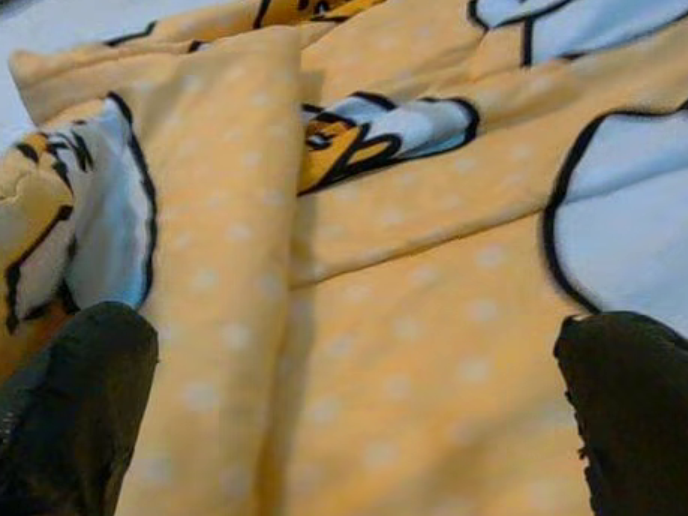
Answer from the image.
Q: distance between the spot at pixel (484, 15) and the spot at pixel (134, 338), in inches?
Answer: 13.1
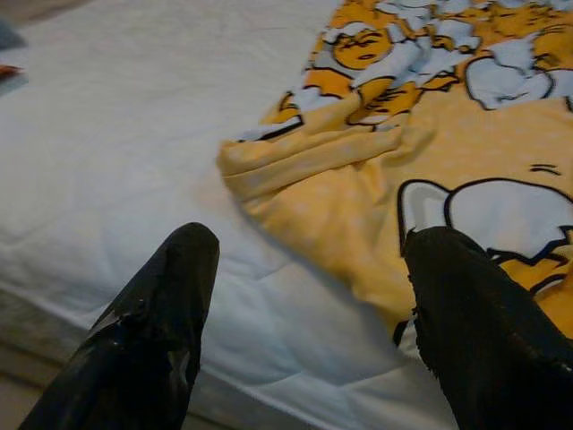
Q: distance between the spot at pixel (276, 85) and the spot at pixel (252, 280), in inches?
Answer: 13.0
